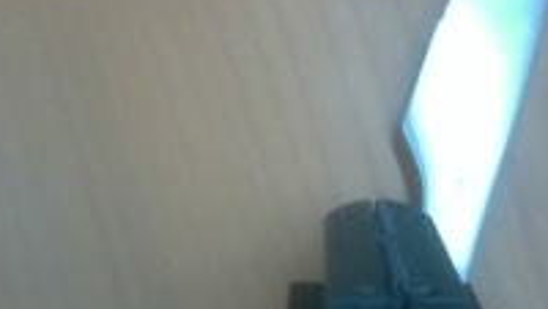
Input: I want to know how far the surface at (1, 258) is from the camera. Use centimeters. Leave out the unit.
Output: 11.8
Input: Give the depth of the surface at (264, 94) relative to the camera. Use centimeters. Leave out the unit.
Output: 12.5
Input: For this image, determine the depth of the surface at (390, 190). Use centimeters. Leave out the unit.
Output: 12.1
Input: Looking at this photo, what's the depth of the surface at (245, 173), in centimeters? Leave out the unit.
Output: 12.2
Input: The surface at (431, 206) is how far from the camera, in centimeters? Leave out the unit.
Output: 11.3
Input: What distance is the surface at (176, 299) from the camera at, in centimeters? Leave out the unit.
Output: 11.6
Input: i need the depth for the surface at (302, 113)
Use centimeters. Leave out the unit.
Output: 12.4
